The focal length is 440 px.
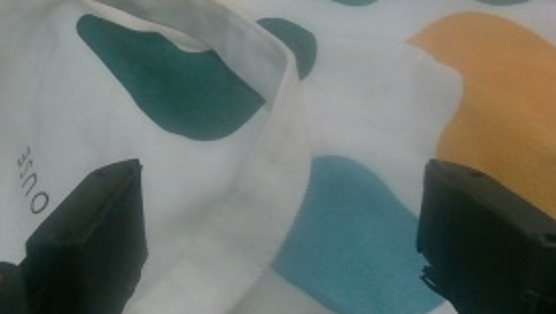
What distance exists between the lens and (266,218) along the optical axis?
0.13m

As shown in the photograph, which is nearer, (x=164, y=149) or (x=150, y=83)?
(x=164, y=149)

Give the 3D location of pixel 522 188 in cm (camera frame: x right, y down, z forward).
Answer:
(8.6, 1.1, 16.1)

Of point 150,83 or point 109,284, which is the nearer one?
point 109,284

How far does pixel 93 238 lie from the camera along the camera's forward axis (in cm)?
6.9

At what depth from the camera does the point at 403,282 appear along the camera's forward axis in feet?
0.47

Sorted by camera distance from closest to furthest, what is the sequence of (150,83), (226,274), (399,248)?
(226,274) → (399,248) → (150,83)

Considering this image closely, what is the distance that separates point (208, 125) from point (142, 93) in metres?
0.03

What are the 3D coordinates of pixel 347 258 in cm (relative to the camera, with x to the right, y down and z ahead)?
(2.3, 3.4, 14.8)

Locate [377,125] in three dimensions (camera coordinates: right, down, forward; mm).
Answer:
(40, -13, 182)

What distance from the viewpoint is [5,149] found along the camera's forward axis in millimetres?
181

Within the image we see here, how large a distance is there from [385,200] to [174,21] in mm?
139

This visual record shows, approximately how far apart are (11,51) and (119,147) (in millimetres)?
96

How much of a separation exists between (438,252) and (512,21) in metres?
0.17

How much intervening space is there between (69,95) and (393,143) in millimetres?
138

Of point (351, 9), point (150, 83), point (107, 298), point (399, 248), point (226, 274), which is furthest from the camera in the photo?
point (351, 9)

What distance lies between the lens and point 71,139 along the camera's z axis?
17.3 centimetres

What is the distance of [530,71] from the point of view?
0.19 m

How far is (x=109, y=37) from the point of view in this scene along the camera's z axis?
0.21 m

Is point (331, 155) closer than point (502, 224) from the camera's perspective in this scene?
No

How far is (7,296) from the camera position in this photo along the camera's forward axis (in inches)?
2.27

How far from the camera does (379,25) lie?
23.1 centimetres
